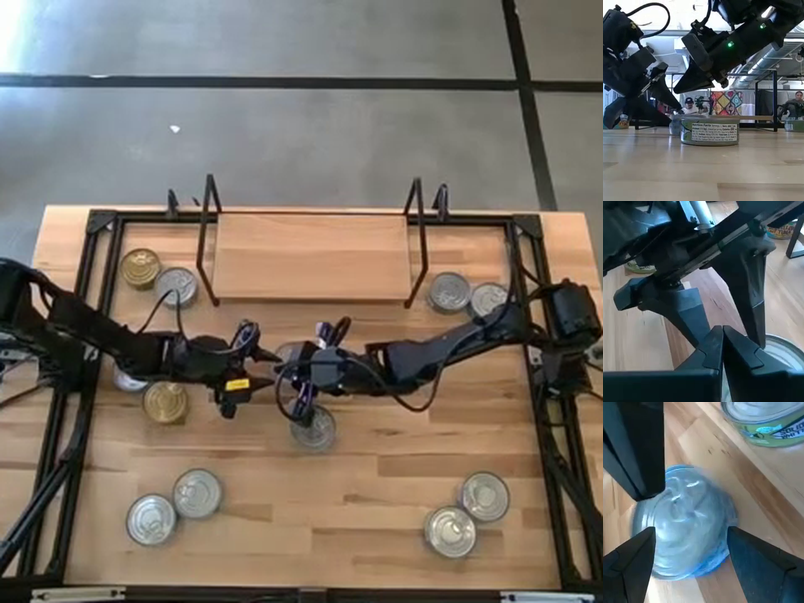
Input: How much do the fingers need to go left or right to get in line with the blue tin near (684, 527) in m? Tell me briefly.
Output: 0.005 meters left, roughly.
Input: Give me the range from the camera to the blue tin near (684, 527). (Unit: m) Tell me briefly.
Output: Around 0.137 meters.
